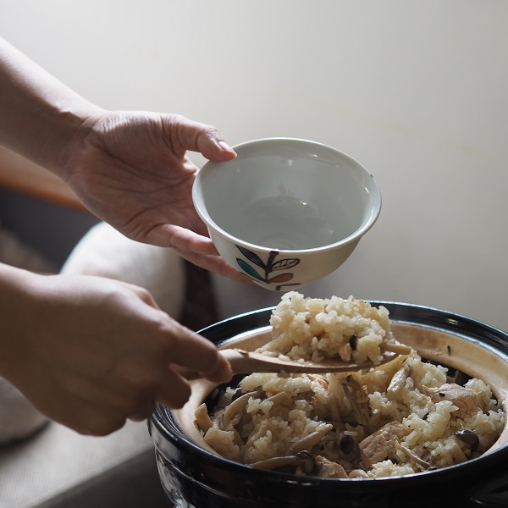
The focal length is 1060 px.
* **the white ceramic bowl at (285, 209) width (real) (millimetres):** 136
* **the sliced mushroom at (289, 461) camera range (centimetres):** 69
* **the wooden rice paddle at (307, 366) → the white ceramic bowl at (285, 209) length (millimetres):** 150
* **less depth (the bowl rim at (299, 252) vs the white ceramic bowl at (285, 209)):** bowl rim
